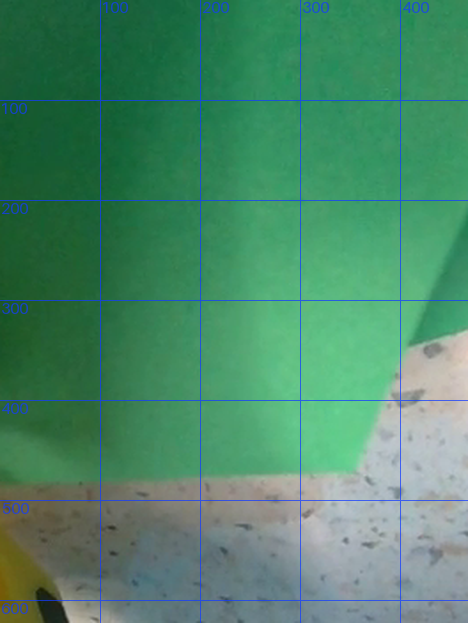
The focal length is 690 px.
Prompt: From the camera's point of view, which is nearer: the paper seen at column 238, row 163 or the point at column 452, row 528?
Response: paper seen at column 238, row 163

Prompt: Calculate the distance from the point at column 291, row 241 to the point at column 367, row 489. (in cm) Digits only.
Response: 4

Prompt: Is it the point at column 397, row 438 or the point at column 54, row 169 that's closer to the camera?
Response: point at column 54, row 169

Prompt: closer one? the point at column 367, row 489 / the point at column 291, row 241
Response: point at column 291, row 241

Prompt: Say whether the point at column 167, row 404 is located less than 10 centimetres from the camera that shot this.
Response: Yes.

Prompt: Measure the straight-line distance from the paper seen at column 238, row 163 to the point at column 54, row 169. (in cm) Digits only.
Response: 2

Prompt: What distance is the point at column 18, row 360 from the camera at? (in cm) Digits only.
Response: 8

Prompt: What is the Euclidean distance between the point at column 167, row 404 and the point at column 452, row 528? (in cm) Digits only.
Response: 5

